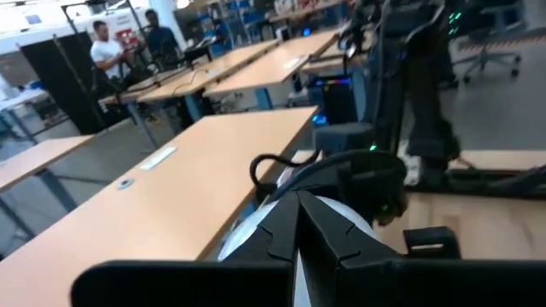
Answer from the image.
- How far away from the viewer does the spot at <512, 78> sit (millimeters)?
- 2663 mm
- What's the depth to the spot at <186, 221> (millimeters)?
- 796 mm
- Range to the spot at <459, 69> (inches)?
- 125.7 in
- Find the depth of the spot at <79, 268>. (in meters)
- 0.747 m
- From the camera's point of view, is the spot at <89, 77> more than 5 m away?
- No
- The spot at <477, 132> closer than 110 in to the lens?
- Yes
